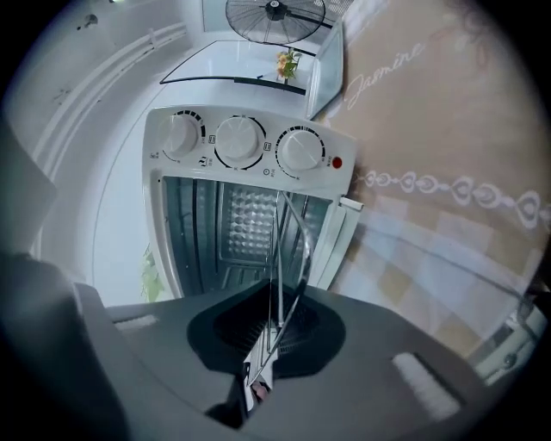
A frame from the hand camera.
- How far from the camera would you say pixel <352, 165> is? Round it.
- About 0.13 metres.
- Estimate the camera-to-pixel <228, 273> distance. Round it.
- About 0.39 metres.
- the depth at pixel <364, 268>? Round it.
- About 0.12 metres.
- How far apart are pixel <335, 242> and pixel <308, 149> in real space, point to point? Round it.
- About 0.11 metres.
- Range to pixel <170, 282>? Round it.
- About 0.17 metres.
